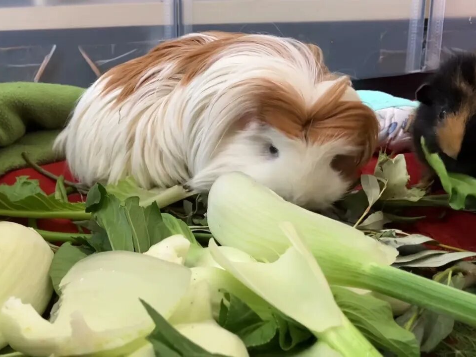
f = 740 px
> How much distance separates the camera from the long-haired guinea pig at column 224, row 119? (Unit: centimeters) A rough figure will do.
54 centimetres, roughly.
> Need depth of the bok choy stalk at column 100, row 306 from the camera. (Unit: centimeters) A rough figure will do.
Depth: 37 centimetres.
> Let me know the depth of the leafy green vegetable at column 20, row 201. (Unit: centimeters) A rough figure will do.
Somewhere near 53 centimetres.
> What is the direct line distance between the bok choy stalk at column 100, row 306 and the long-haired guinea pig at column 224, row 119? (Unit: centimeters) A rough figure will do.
Somewhere around 22 centimetres.
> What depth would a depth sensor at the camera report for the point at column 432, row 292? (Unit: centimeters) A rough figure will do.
Estimated at 37 centimetres.
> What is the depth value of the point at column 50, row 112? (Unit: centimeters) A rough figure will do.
Roughly 76 centimetres.
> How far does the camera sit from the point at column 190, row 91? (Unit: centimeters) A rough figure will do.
Somewhere near 57 centimetres.
